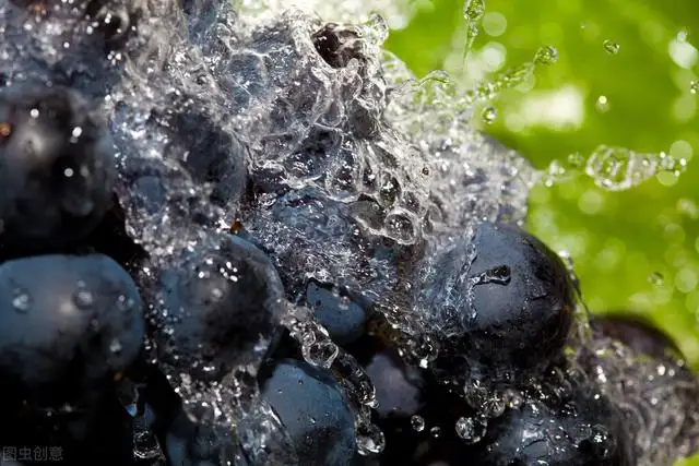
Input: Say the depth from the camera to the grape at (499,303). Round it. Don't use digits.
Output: Five inches.
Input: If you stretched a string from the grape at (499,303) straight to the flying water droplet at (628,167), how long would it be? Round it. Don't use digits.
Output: Two inches.
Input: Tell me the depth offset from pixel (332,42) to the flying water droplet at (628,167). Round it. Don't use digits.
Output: One inch.
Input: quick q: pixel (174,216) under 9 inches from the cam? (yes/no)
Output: Yes.
